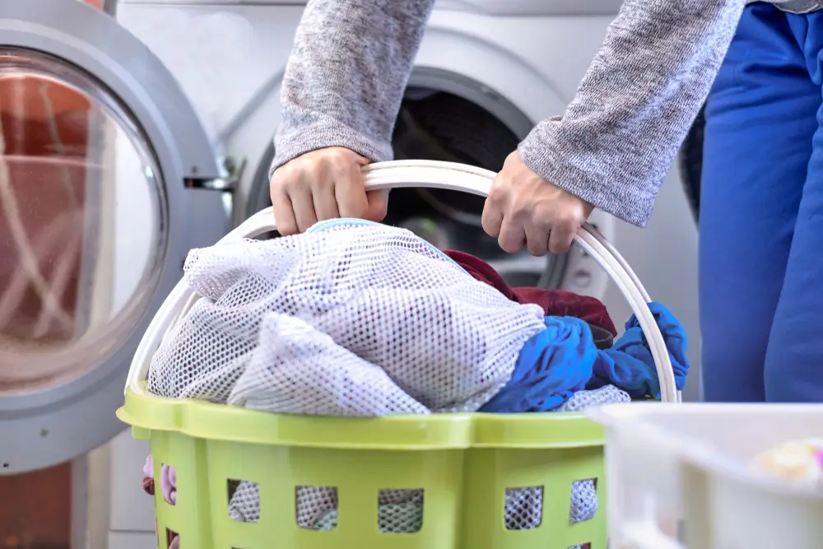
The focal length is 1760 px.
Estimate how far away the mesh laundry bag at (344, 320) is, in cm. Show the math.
Edge pixels: (177, 325), (543, 322)
Actual size: about 26.8 cm
Size in pixels = sqrt((543 - 177)^2 + (325 - 322)^2) = 366 px
Distance = focal length * actual size / size in pixels = 1760 * 26.8 / 366 = 128.9 cm
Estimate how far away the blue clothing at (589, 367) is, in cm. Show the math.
Edge pixels: (479, 409), (684, 382)
Actual size: about 15.7 cm
Size in pixels = sqrt((684 - 479)^2 + (409 - 382)^2) = 207 px
Distance = focal length * actual size / size in pixels = 1760 * 15.7 / 207 = 133.5 cm
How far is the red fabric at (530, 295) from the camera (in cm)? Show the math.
Edge pixels: (447, 254), (612, 321)
Actual size: about 15.9 cm
Size in pixels = sqrt((612 - 447)^2 + (321 - 254)^2) = 178 px
Distance = focal length * actual size / size in pixels = 1760 * 15.9 / 178 = 157.2 cm
